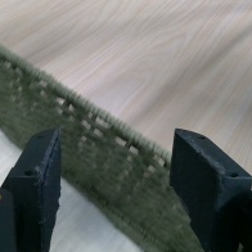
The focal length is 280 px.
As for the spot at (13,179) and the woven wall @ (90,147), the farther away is the woven wall @ (90,147).
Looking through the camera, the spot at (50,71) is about 35.1 centimeters away.
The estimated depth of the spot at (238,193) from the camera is 7.6 centimeters.
